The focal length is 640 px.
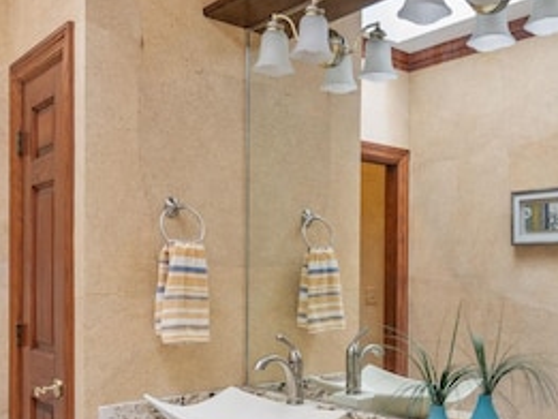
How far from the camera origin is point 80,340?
6.74ft

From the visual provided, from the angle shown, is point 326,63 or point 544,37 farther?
point 326,63

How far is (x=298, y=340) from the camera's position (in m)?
2.31

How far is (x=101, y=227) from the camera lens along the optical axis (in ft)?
6.91

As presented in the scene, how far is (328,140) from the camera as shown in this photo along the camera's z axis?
7.38ft

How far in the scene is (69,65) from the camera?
7.23ft

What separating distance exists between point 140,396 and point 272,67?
122 centimetres

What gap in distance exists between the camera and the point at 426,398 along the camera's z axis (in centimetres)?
178

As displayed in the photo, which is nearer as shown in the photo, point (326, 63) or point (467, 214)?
point (467, 214)

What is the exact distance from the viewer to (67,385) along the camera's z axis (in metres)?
2.10

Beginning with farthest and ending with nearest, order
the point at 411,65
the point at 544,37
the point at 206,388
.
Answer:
the point at 206,388, the point at 411,65, the point at 544,37

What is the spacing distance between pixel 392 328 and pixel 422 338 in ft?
0.41

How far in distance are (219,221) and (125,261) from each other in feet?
1.28

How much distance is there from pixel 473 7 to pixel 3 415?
2279 millimetres

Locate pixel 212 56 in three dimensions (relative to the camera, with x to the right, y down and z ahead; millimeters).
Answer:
(-228, -539, 2439)

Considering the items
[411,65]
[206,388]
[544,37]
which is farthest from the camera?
[206,388]

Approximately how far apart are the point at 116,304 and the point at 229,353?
0.48m

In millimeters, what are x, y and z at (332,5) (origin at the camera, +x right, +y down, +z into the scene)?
(190, -669, 2231)

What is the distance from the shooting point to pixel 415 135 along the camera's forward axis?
6.19 ft

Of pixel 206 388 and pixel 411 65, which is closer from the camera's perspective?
pixel 411 65

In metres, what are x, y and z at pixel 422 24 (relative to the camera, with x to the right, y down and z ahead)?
(0.42, -0.52, 1.89)

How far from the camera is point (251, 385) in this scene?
7.75 ft

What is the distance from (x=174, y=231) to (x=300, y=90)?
680 millimetres
